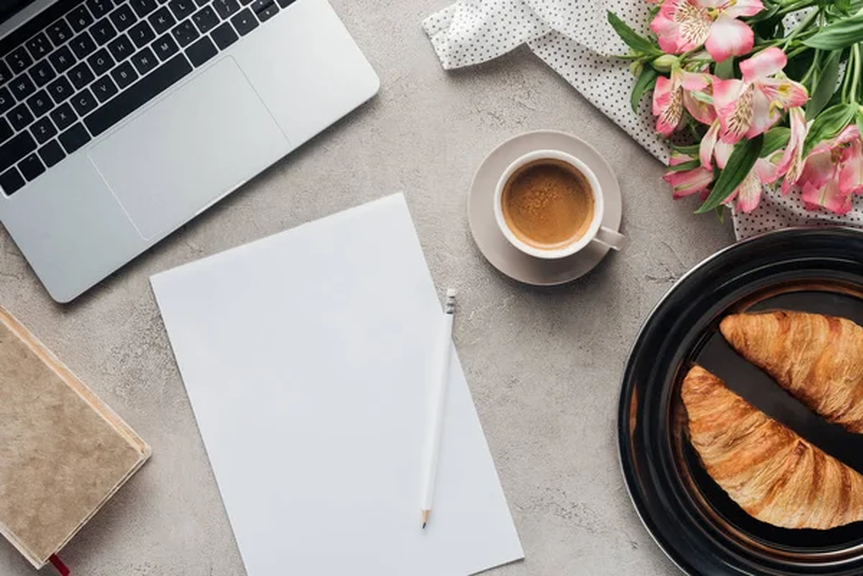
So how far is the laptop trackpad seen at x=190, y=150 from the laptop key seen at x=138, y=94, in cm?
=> approx 5.7 cm
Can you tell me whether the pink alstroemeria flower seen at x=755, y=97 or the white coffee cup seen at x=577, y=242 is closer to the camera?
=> Closer: the pink alstroemeria flower
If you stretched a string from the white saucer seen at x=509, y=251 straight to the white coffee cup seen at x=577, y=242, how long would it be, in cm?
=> Somewhere around 5.9 cm.
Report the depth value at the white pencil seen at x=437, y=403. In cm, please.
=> It's 104.4 cm away.
